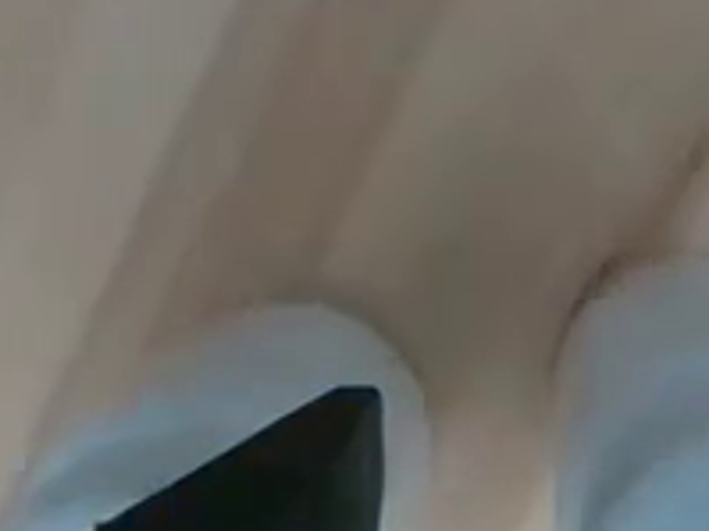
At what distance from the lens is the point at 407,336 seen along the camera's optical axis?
0.170 metres

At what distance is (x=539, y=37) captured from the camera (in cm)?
15.9

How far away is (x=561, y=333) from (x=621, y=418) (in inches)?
2.16

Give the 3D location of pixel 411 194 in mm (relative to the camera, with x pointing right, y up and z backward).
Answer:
(9, 10, -167)

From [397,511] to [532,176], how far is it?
53 mm

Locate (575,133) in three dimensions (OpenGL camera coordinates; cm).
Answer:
(3.2, 1.9, -16.1)

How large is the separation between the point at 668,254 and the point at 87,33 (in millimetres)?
87

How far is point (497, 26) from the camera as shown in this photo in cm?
16.0

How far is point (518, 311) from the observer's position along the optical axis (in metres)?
0.167

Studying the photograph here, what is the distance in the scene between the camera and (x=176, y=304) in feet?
0.576

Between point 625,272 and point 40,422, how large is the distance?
0.088m

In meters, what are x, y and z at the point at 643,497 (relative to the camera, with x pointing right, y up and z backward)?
(0.025, -0.020, -0.098)

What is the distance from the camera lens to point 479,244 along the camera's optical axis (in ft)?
0.545

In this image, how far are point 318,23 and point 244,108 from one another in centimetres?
1.6

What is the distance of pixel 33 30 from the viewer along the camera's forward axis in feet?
0.564

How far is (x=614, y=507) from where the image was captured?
0.100 m

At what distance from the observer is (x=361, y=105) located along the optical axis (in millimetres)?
166
